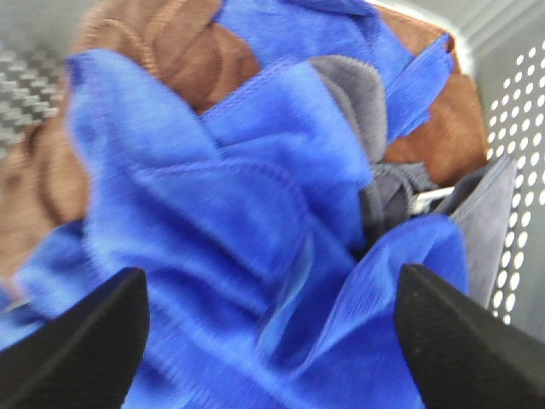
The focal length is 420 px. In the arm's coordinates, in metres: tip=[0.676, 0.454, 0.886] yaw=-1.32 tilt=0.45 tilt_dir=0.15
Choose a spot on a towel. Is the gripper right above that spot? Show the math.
Towel: at (255, 214)
Going straight down, the gripper lands at: (261, 273)
Gap right in the image ≈ -0.003 m
Gap up in the image ≈ 0.025 m
Image right, in the arm's axes = (cos(yaw), sin(yaw)) = (cos(-1.32), sin(-1.32)) = (0.248, -0.969)
Image up, in the arm's axes = (-sin(yaw), cos(yaw)) = (0.969, 0.248)
Move = gap right × image right + gap up × image up = -0.003 × (0.248, -0.969) + 0.025 × (0.969, 0.248) = (0.023, 0.009) m
New position = tip + move = (0.676, 0.454) + (0.023, 0.009) = (0.699, 0.463) m
Distance to move = √(0.023² + 0.009²) = 0.025 m
Lined up (within 0.02 m)? 0.025 ≥ 0.02, so no
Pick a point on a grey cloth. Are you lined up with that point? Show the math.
Grey cloth: at (362, 94)
Going straight down, the gripper lands at: (261, 273)
Gap right in the image ≈ 0.059 m
Gap up in the image ≈ 0.096 m
Image right, in the arm's axes = (cos(yaw), sin(yaw)) = (cos(-1.32), sin(-1.32)) = (0.248, -0.969)
Image up, in the arm's axes = (-sin(yaw), cos(yaw)) = (0.969, 0.248)
Move = gap right × image right + gap up × image up = 0.059 × (0.248, -0.969) + 0.096 × (0.969, 0.248) = (0.108, -0.033) m
New position = tip + move = (0.676, 0.454) + (0.108, -0.033) = (0.784, 0.421) m
Distance to move = √(0.108² + (-0.033)²) = 0.113 m
Lined up (within 0.02 m)? 0.113 ≥ 0.02, so no
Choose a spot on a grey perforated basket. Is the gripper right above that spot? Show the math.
Grey perforated basket: at (519, 129)
Going straight down, the gripper lands at: (261, 273)
Gap right in the image ≈ 0.139 m
Gap up in the image ≈ 0.074 m
Image right, in the arm's axes = (cos(yaw), sin(yaw)) = (cos(-1.32), sin(-1.32)) = (0.248, -0.969)
Image up, in the arm's axes = (-sin(yaw), cos(yaw)) = (0.969, 0.248)
Move = gap right × image right + gap up × image up = 0.139 × (0.248, -0.969) + 0.074 × (0.969, 0.248) = (0.106, -0.116) m
New position = tip + move = (0.676, 0.454) + (0.106, -0.116) = (0.782, 0.338) m
Distance to move = √(0.106² + (-0.116)²) = 0.157 m
Lined up (within 0.02 m)? 0.157 ≥ 0.02, so no
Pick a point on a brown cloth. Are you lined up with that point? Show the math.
Brown cloth: at (171, 43)
Going straight down, the gripper lands at: (261, 273)
Gap right in the image ≈ -0.049 m
Gap up in the image ≈ 0.118 m
Image right, in the arm's axes = (cos(yaw), sin(yaw)) = (cos(-1.32), sin(-1.32)) = (0.248, -0.969)
Image up, in the arm's axes = (-sin(yaw), cos(yaw)) = (0.969, 0.248)
Move = gap right × image right + gap up × image up = -0.049 × (0.248, -0.969) + 0.118 × (0.969, 0.248) = (0.102, 0.077) m
New position = tip + move = (0.676, 0.454) + (0.102, 0.077) = (0.778, 0.531) m
Distance to move = √(0.102² + 0.077²) = 0.128 m
Lined up (within 0.02 m)? 0.128 ≥ 0.02, so no
